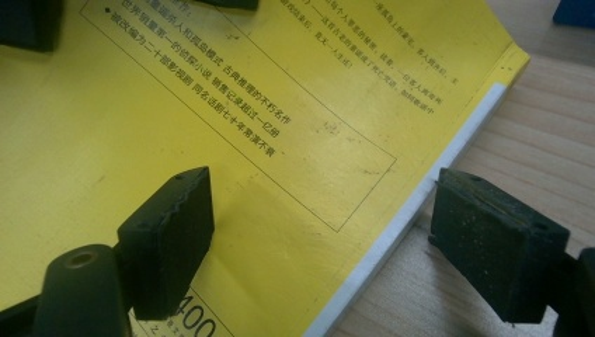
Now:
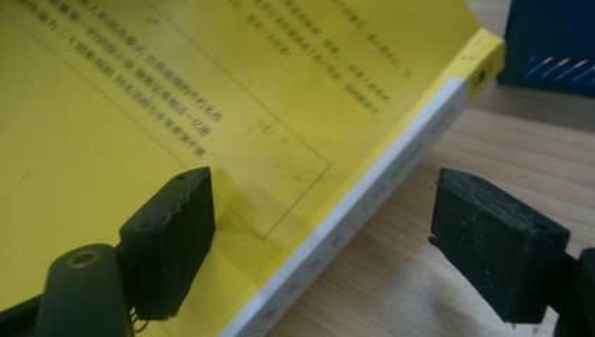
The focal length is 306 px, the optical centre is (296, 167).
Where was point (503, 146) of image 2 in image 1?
[563, 97]
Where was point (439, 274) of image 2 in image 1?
hidden
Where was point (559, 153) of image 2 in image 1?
out of view
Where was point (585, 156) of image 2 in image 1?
out of view
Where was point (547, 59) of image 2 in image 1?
out of view
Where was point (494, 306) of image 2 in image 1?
on the gripper
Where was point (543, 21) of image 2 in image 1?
out of view
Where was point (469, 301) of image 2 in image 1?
hidden
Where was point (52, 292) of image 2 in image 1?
on the gripper
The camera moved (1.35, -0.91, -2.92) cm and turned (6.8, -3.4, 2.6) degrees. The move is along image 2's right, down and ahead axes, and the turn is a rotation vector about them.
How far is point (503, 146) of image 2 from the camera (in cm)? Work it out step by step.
Match in image 1: (563, 97)
Lens distortion: small
Corrected for the turn = (563, 97) rotated by (-6.8, 3.4, -2.6) degrees = (587, 119)
Shift in x = 587 − 503 = 84 px
Pixels from centre = 587 − 296 = 291 px
Depth = (focal length × move right − pixels from centre × move ahead) / shift = (306 × 1.35 − 291 × (-2.92)) / 84 = (413.1 − (-849.72)) / 84 = 1262.82 / 84 = 15.0 cm
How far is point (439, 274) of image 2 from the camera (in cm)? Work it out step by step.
Match in image 1: hidden, so can't triangulate
Depth by eye ≈ 12.2 cm
